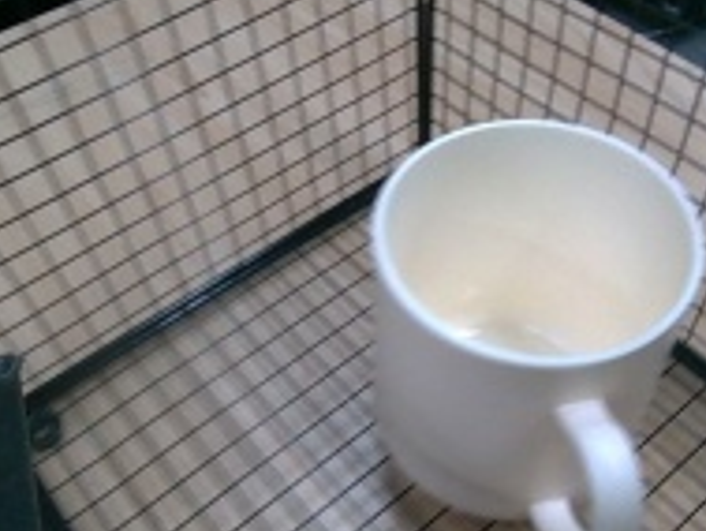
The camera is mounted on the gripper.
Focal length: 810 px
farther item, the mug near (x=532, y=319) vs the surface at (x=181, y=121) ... surface at (x=181, y=121)
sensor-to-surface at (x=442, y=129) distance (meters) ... 0.384
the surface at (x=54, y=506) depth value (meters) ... 0.262
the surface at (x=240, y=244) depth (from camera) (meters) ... 0.341
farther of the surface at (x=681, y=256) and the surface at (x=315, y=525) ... surface at (x=315, y=525)
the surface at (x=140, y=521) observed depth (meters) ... 0.259
